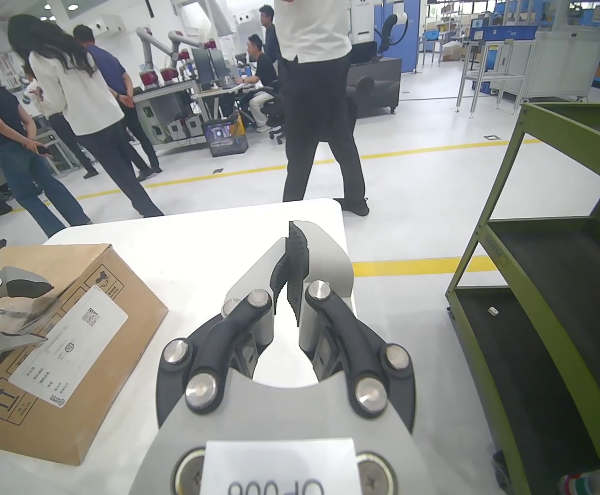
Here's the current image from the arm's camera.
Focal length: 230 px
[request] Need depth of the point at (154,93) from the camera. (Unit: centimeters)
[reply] ~292 centimeters
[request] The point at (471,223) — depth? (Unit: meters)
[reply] ~1.32 meters
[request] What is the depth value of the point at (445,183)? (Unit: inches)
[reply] ~66 inches
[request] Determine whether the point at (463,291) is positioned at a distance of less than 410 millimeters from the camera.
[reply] no
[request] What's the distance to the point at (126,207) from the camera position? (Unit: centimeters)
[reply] ~224 centimeters
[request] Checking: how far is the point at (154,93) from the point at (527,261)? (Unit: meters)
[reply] ~3.97 meters
